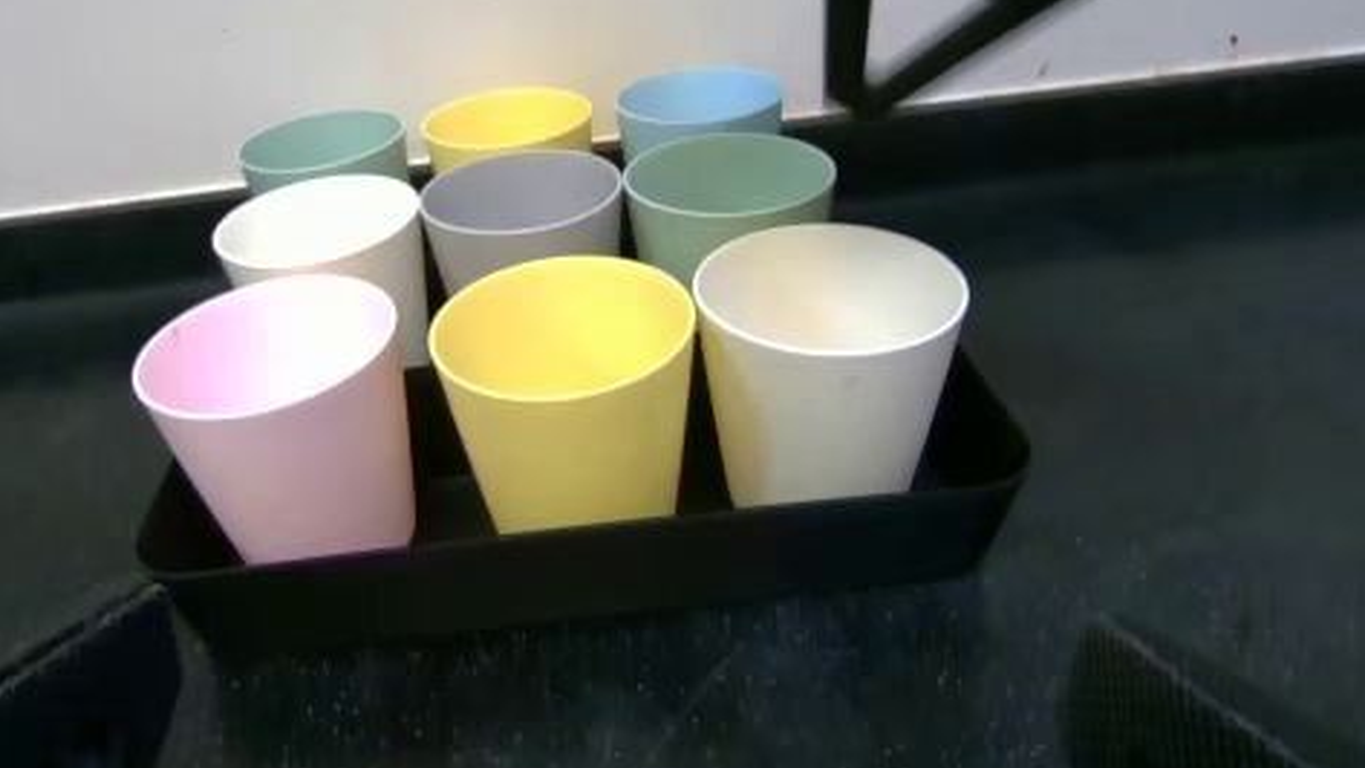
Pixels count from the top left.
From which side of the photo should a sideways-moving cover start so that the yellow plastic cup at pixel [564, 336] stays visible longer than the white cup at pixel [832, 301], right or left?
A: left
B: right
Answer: B
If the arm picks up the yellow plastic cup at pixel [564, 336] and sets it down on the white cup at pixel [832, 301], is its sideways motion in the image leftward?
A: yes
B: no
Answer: B
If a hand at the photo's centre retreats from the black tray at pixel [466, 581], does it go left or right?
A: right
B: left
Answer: A
